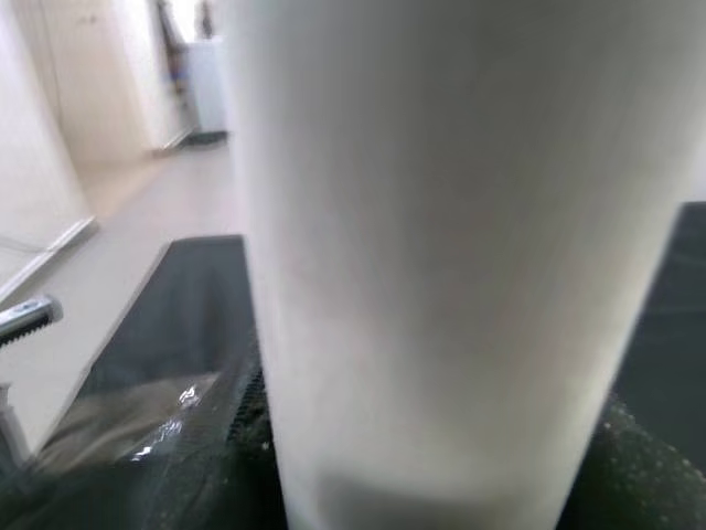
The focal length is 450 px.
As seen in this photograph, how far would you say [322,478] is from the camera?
0.206 feet

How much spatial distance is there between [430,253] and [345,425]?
0.027 meters

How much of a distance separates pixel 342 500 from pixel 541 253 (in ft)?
0.143

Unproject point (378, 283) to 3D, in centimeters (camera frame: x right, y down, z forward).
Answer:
(0.3, 0.3, 5.2)

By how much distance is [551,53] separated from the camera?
0.041 metres

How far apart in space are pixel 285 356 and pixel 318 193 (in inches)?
0.95

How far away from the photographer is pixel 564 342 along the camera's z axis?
0.054m

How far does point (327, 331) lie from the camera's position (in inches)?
2.21

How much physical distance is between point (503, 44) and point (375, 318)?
3.2 centimetres

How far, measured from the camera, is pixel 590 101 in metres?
0.043

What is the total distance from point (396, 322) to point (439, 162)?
19mm

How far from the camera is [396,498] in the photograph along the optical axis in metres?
0.063

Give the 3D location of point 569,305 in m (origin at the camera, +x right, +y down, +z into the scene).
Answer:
(0.025, 0.005, 0.052)

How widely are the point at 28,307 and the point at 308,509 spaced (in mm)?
252

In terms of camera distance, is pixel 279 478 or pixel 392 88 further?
pixel 279 478

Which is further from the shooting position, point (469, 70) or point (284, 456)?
point (284, 456)

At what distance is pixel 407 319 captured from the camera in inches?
2.08

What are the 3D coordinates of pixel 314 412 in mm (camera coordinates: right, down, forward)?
(-5, 21, 61)

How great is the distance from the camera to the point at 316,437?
2.43 inches

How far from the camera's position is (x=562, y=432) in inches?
2.38
